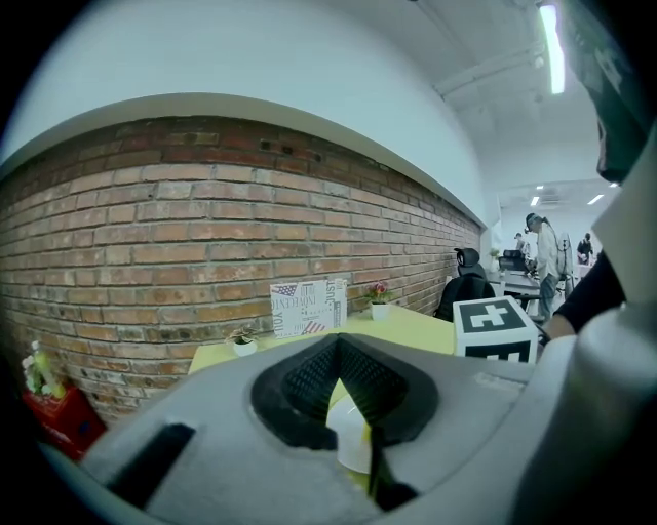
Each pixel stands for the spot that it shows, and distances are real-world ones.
**How far is the point at column 286, row 122 away from the point at column 295, row 135?**
86 mm

**The point at column 237, row 229 vs the point at column 455, row 186: is the first one farther from the camera? (Y/N)**
N

**Give me the range from the camera to the point at column 295, row 135.**
462 mm

**Check if the point at column 327, row 341 is closer to camera than the point at column 264, row 252. (Y/N)**
Y

**How far from the camera would you say the point at column 286, row 122 is?**
378 mm

